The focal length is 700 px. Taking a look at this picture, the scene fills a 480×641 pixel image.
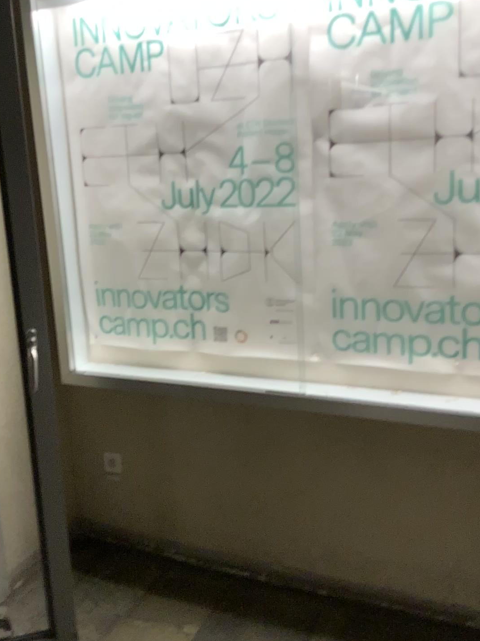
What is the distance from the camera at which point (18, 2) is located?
7.82ft

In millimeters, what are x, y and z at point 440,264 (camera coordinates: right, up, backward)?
(600, 168, -2121)

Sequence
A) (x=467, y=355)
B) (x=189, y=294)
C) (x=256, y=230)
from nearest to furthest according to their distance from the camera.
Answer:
(x=467, y=355) → (x=256, y=230) → (x=189, y=294)

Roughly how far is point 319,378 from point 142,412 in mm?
757

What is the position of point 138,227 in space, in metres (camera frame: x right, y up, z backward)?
(-0.36, 0.33, -2.49)

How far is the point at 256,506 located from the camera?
262 centimetres

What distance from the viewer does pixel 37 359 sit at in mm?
2056

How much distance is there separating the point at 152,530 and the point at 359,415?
3.43ft

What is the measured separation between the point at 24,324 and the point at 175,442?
0.89 metres

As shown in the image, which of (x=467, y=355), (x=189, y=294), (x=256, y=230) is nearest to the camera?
(x=467, y=355)

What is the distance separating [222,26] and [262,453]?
1.46 meters

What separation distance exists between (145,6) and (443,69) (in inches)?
38.3

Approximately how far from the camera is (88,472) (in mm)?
2912

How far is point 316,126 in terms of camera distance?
216 centimetres

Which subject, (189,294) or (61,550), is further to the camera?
(189,294)

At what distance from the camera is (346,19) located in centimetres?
205

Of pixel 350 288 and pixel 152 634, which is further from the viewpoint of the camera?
pixel 152 634

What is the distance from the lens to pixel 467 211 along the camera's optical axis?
2049mm

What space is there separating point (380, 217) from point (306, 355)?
52cm

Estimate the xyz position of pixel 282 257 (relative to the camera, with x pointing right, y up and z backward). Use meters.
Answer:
(0.14, 0.21, -2.31)

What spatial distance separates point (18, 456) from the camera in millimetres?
2645

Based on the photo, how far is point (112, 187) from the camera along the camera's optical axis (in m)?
2.50

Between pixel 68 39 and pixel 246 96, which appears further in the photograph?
pixel 68 39
